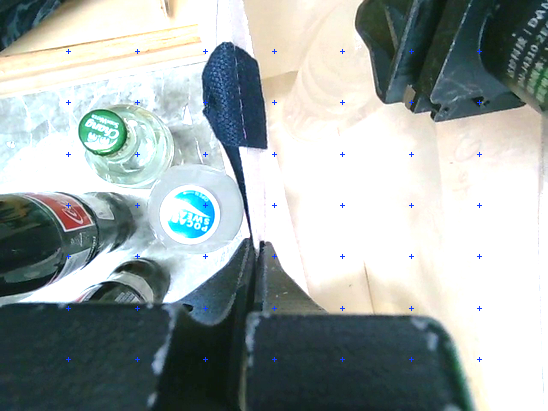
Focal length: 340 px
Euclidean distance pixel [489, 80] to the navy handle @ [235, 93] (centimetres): 10
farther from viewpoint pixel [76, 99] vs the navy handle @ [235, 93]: pixel [76, 99]
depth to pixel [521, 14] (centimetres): 10
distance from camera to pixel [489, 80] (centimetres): 13
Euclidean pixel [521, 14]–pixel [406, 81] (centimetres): 5
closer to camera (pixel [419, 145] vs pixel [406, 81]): pixel [406, 81]
